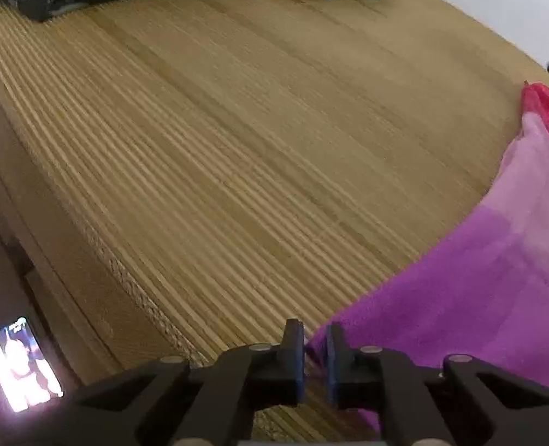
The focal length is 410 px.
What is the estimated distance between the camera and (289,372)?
0.095 m

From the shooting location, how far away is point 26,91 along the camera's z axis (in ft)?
0.765

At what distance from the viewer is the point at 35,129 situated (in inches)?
8.50

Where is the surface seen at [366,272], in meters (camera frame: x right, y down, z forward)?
(0.048, 0.026, 0.208)

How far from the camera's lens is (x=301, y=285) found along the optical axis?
0.192 meters

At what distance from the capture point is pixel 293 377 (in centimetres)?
9.3

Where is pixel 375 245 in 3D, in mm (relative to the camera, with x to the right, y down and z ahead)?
(56, 13, 222)

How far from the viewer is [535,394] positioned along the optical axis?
6.7 centimetres

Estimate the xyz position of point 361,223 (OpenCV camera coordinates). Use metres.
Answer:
(0.049, 0.000, 0.230)

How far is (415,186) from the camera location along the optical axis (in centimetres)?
26.6

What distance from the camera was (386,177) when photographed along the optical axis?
10.36 inches

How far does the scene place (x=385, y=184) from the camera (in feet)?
0.849
